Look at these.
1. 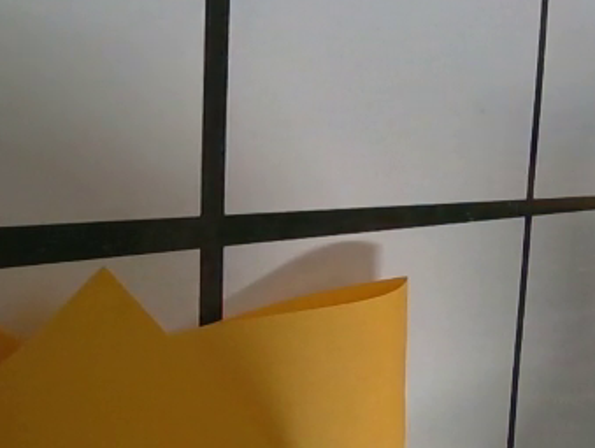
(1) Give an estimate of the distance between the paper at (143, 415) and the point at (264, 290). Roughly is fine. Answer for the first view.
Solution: about 3 cm
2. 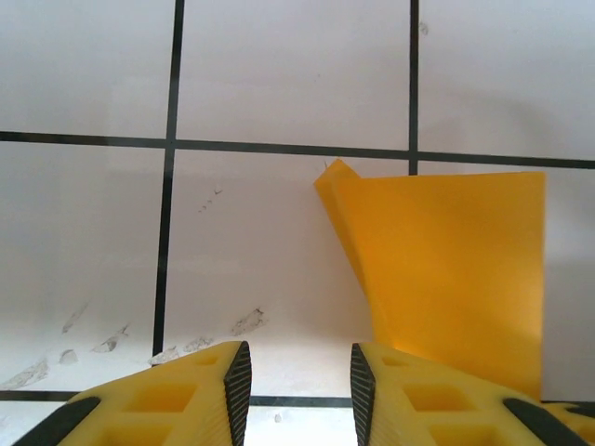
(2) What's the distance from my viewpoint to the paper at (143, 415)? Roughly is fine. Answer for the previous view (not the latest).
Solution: about 8 cm
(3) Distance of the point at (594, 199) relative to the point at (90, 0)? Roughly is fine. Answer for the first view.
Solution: about 17 cm
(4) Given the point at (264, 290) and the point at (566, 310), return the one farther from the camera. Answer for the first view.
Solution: the point at (566, 310)
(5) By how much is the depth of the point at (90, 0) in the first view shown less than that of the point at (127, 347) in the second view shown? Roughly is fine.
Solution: 7 cm
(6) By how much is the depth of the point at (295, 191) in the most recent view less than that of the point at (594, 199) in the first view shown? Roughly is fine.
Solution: 5 cm
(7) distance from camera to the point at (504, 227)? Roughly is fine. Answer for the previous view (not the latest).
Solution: about 15 cm
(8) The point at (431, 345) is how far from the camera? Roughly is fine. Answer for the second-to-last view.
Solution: about 13 cm
